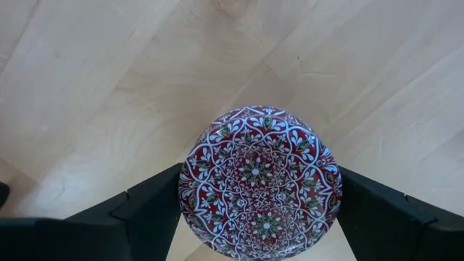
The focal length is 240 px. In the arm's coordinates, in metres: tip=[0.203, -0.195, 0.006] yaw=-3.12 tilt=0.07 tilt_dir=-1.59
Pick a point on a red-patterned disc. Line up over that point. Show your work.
Red-patterned disc: at (259, 181)
Going straight down, the gripper lands at: (255, 173)
Error right in the image ~ -0.001 m
Error up in the image ~ 0.007 m (measured in the arm's xy plane; from this camera angle, the point appears below the landing spot)
Image right, in the arm's axes = (cos(yaw), sin(yaw)) = (cos(-3.12), sin(-3.12)) = (-1.000, -0.022)
Image up, in the arm's axes = (-sin(yaw), cos(yaw)) = (0.022, -1.000)
Move = error right * image right + error up * image up = -0.001 * (-1.000, -0.022) + 0.007 * (0.022, -1.000) = (0.001, -0.007) m
Goal = tip + move = (0.203, -0.195) + (0.001, -0.007) = (0.204, -0.202) m
Length of the move = sqrt(0.001**2 + (-0.007)**2) = 0.007 m
Already lined up (within 0.02 m)? 0.007 < 0.02, so yes
